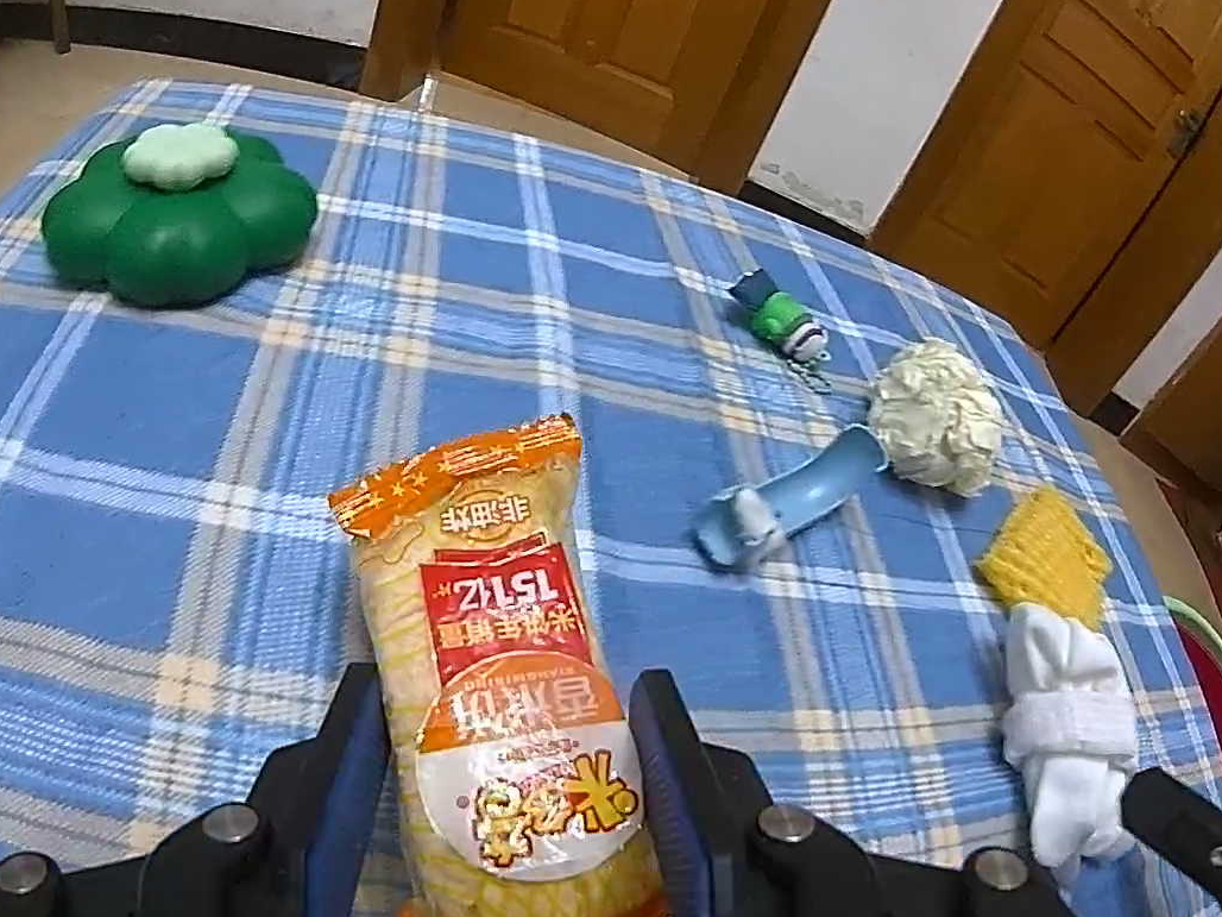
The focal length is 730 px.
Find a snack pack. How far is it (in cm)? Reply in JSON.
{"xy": [515, 760], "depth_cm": 10.3}
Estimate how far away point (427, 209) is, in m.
0.279
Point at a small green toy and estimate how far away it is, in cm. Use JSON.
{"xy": [178, 213], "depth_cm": 19.6}
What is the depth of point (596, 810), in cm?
10.0
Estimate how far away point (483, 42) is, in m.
1.744
